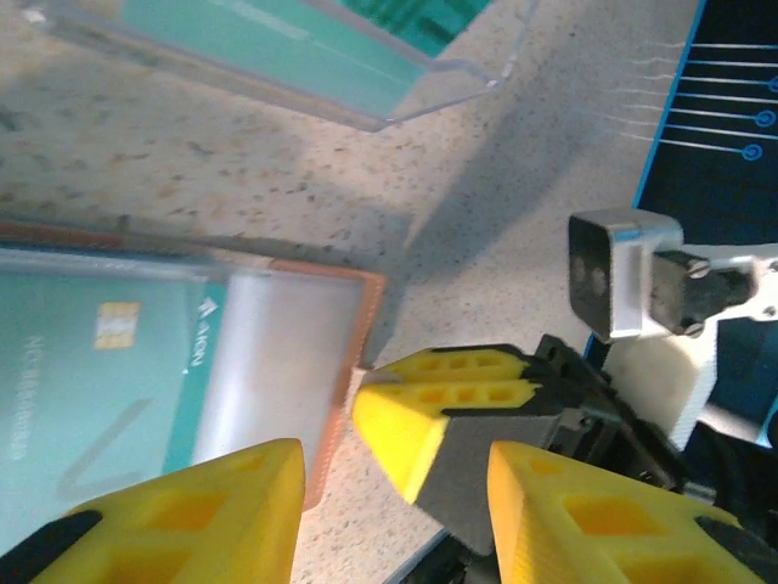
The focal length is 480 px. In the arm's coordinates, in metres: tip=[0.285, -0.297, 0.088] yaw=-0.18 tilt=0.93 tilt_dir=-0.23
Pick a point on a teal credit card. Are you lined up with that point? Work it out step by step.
Teal credit card: at (106, 358)
Going straight down, the gripper lands at: (196, 343)
Gap right in the image ≈ -0.022 m
Gap up in the image ≈ 0.008 m (as if seen from straight overhead; perspective puts the point's pixel below the landing spot)
Image right, in the arm's axes = (cos(yaw), sin(yaw)) = (cos(-0.18), sin(-0.18)) = (0.984, -0.179)
Image up, in the arm's axes = (-sin(yaw), cos(yaw)) = (0.179, 0.984)
Move = gap right × image right + gap up × image up = -0.022 × (0.984, -0.179) + 0.008 × (0.179, 0.984) = (-0.020, 0.012) m
Target = tip + move = (0.285, -0.297) + (-0.020, 0.012) = (0.265, -0.285) m
Distance to move = √((-0.020)² + 0.012²) = 0.023 m
Lined up (within 0.02 m)? 0.023 ≥ 0.02, so no
